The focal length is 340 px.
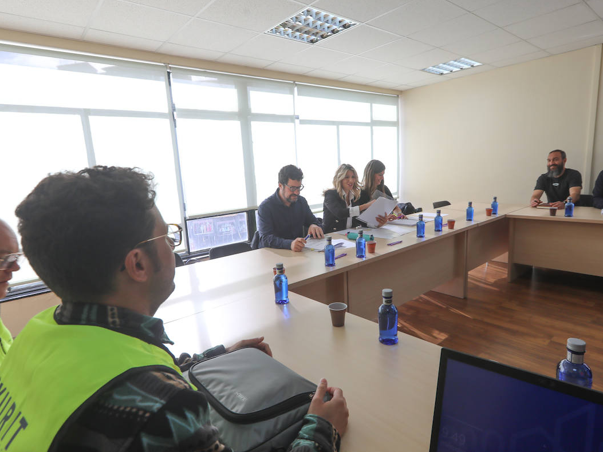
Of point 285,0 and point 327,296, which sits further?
point 285,0

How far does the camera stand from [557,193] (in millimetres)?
4179

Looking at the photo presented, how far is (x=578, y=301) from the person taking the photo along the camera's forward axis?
10.6 feet

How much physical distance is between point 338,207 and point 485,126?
3.83m

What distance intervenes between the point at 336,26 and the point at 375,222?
6.75 ft

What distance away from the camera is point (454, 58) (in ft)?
15.1

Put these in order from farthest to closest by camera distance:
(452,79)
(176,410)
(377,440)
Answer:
1. (452,79)
2. (377,440)
3. (176,410)

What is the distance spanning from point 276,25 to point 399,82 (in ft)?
10.9

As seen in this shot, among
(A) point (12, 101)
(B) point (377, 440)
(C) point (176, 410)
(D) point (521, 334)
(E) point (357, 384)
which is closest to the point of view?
(C) point (176, 410)

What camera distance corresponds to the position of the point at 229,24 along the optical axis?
10.5 feet

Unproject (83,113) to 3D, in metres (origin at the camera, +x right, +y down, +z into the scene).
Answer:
(-2.28, -1.18, 3.57)

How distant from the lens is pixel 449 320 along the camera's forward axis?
3054 millimetres

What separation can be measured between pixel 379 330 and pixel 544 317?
2.55 metres

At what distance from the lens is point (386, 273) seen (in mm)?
2629

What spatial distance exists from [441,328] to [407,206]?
1.95m

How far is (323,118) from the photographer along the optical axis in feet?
18.8

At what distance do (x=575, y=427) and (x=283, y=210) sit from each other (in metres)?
2.50

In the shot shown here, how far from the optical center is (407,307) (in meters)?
3.38

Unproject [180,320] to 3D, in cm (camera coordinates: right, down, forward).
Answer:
(-55, 43, 154)

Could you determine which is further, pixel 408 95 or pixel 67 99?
pixel 408 95

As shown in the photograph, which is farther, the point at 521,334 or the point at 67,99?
the point at 67,99

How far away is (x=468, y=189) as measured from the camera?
605 cm

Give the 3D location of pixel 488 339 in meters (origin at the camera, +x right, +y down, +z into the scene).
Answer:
(1.47, 0.90, 2.68)
